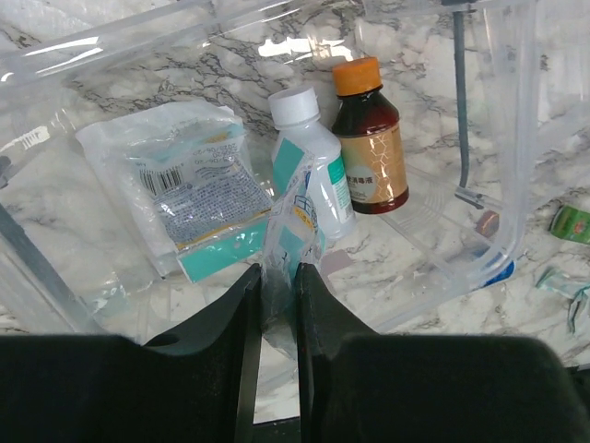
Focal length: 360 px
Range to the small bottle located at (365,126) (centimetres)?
22.4 cm.
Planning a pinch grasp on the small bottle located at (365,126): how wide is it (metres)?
0.038 m.
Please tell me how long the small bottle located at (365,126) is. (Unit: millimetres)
100 mm.
